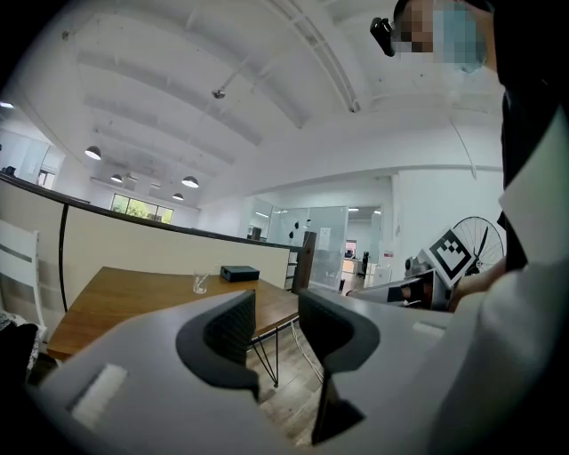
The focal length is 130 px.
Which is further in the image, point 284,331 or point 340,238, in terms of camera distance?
point 340,238

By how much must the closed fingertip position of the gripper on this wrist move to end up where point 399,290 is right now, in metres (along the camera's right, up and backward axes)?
(0.135, -0.025, -0.014)

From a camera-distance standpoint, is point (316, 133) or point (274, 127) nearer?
point (316, 133)

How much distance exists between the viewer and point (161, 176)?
460.1 centimetres

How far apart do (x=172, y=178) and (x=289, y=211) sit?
534.9 cm

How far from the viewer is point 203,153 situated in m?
3.82

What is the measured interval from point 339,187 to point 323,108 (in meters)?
2.27

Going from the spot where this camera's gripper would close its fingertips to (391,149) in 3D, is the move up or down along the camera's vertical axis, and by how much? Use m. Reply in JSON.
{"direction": "up", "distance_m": 1.107}

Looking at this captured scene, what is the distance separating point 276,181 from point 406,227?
2421 mm

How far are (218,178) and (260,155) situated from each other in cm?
272.0

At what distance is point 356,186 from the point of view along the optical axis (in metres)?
3.50

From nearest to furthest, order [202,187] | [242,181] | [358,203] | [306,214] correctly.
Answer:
[358,203] → [242,181] → [306,214] → [202,187]

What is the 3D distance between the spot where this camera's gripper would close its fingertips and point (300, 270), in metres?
1.88

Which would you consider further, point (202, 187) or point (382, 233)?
point (202, 187)

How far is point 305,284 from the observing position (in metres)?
1.93

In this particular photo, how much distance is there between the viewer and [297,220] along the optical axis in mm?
4655

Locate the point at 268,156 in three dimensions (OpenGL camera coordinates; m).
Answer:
(-0.341, 1.772, -3.210)

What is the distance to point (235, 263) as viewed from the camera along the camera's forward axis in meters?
0.99

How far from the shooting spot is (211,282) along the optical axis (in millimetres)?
709

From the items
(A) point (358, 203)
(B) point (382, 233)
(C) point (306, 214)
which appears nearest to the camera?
(B) point (382, 233)

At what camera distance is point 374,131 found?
1591 mm

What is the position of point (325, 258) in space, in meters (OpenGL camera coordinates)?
(1.265, -0.944, -3.741)

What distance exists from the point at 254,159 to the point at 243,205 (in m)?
1.42

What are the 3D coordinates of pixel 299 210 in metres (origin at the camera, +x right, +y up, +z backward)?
(0.596, 0.555, -4.698)

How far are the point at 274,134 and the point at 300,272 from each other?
3.46m

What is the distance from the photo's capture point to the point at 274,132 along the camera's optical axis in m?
3.16

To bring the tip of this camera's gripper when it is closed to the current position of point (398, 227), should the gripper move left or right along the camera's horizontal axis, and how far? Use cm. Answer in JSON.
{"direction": "right", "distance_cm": 178.2}
